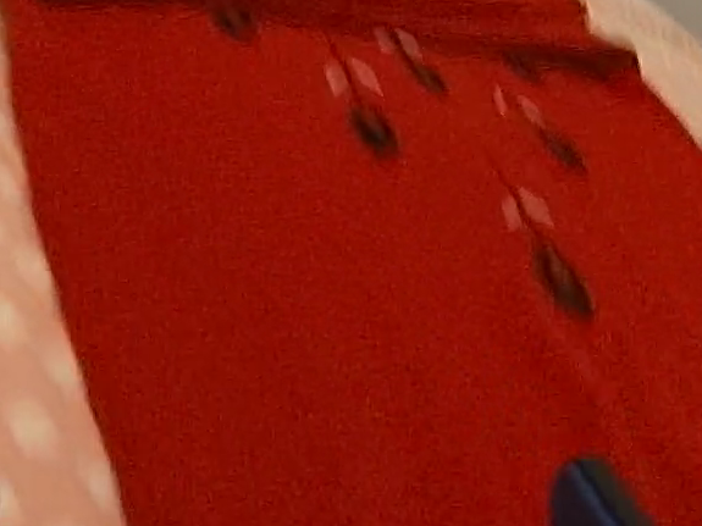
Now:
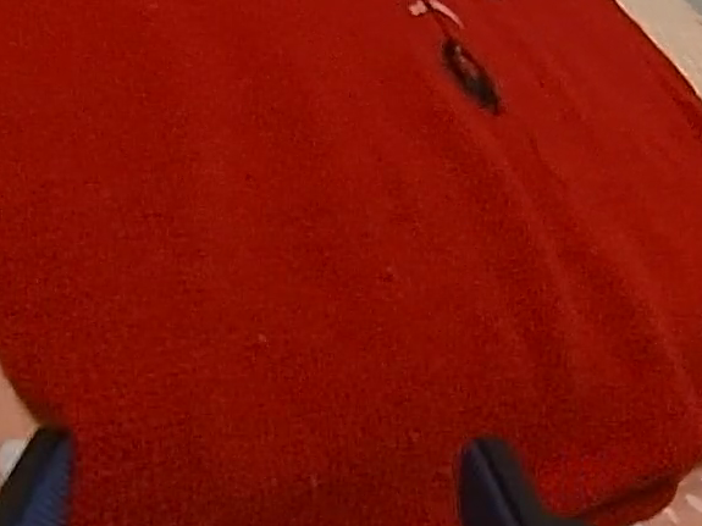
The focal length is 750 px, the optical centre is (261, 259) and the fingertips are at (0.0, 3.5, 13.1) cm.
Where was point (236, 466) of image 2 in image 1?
out of view
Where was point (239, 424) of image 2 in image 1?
out of view
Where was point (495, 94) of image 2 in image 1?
[586, 299]
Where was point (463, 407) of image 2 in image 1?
out of view
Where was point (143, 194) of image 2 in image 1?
[283, 489]
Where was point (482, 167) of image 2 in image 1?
[578, 390]
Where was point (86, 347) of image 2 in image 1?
out of view
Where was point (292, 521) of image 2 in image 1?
out of view
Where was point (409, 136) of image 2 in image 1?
[513, 379]
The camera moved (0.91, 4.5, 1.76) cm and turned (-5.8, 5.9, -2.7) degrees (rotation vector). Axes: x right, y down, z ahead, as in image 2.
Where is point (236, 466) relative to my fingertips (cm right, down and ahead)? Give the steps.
In image 1: out of view, so can't triangulate
Depth by eye: about 11.8 cm
Right of the camera = (x - centre x) * depth / focal length = (236 - 261) * 11.8 / 750 = -0.4 cm
Down from the camera = (y - centre y) * depth / focal length = (466 - 259) * 11.8 / 750 = 3.3 cm
From the fingertips = (right, down, depth) - fingertips = (-0.4, 3.3, 11.8) - (0.0, 3.5, 13.1) = (-0.4, -0.2, -1.3) cm
If I closed now, would that point be between the fingertips? yes
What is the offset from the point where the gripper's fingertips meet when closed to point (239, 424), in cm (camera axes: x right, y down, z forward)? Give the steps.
In image 1: out of view, so can't triangulate
Depth by eye: about 12.2 cm
Right of the camera = (x - centre x) * depth / focal length = (239 - 261) * 12.2 / 750 = -0.4 cm
Down from the camera = (y - centre y) * depth / focal length = (424 - 259) * 12.2 / 750 = 2.7 cm
From the fingertips = (right, down, depth) - fingertips = (-0.4, 2.7, 12.2) - (0.0, 3.5, 13.1) = (-0.4, -0.8, -0.9) cm
If I closed now, would that point be between the fingertips? yes
